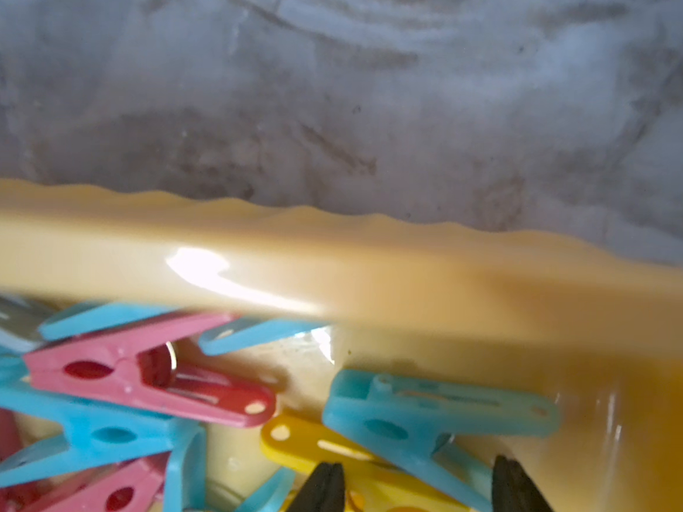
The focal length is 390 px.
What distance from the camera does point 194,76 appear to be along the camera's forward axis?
9.6 cm

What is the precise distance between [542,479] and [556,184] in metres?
0.08

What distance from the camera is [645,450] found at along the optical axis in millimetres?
89

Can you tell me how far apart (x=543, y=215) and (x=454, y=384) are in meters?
0.04

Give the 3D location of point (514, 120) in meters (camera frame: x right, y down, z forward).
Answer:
(0.039, -0.028, 0.082)

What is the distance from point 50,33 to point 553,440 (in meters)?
0.15

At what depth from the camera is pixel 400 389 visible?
0.10 meters

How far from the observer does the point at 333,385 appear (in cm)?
10.0

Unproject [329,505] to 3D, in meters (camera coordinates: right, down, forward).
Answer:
(-0.002, 0.049, 0.085)

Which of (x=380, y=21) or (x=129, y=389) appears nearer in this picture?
(x=380, y=21)

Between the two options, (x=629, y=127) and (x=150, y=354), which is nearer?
(x=629, y=127)

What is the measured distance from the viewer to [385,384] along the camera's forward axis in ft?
0.32

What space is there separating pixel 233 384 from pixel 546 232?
8.7 cm

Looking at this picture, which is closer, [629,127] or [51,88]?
[629,127]

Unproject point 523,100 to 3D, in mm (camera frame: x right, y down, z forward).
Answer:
(40, -32, 80)

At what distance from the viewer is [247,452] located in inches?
4.66

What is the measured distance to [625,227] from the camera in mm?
82

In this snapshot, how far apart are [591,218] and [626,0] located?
42 millimetres

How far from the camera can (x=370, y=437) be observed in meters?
0.10

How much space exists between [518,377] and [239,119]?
0.09 meters

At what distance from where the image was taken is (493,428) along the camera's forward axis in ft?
0.29
